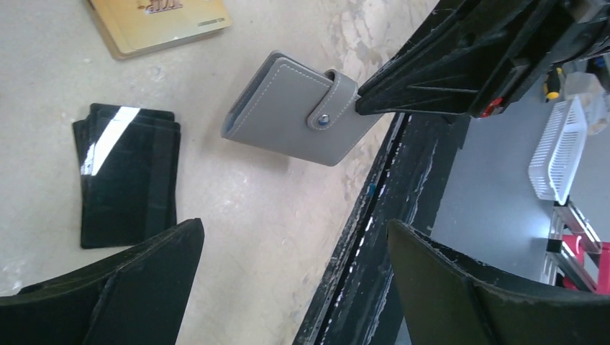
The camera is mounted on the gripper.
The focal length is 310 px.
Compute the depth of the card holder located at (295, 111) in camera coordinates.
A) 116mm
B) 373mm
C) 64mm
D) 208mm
D

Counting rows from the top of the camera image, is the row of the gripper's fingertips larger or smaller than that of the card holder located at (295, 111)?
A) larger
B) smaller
A

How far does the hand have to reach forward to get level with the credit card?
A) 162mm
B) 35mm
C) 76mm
A

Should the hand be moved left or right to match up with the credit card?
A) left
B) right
A

